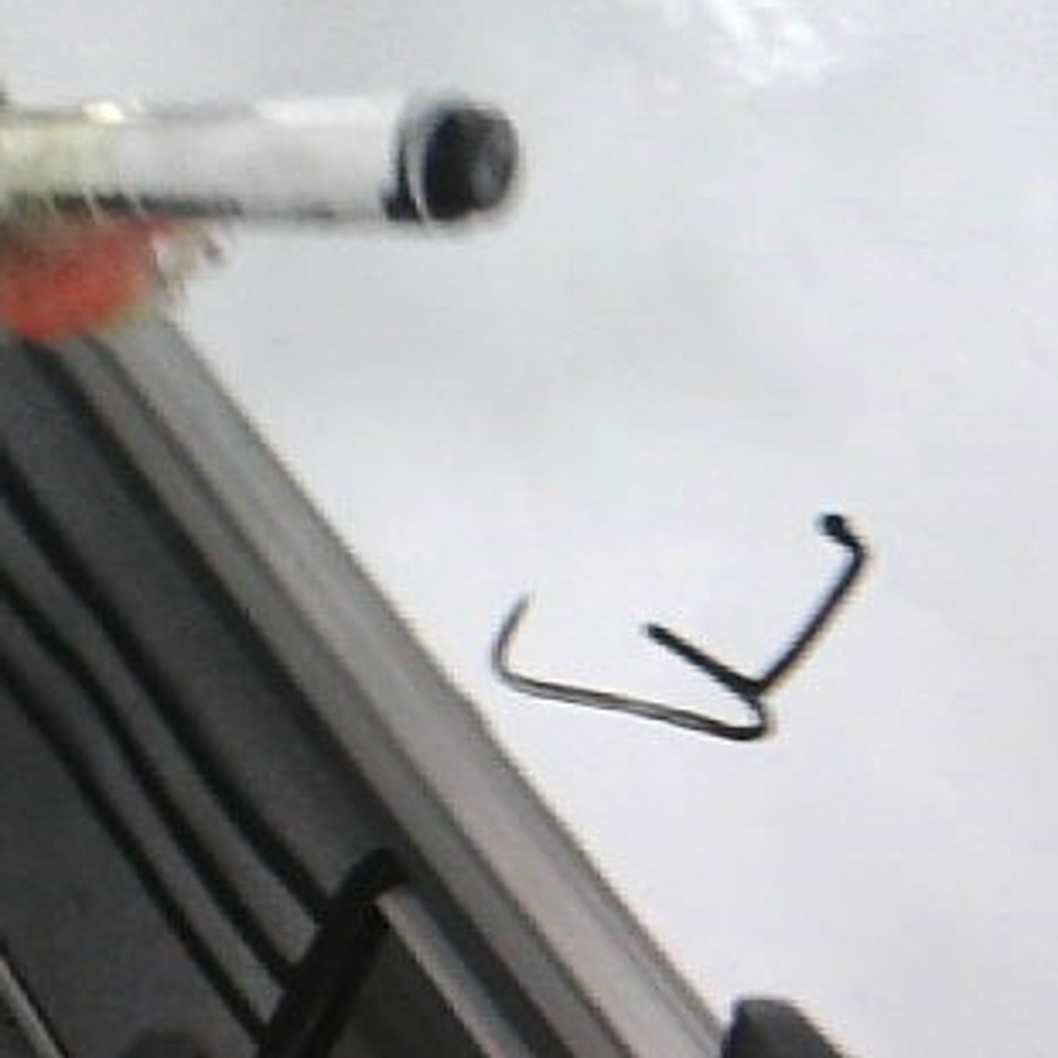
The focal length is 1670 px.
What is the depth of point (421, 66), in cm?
37.3
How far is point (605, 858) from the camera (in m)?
0.34
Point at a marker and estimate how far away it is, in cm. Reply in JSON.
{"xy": [421, 162], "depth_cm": 17.3}
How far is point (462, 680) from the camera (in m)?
0.36
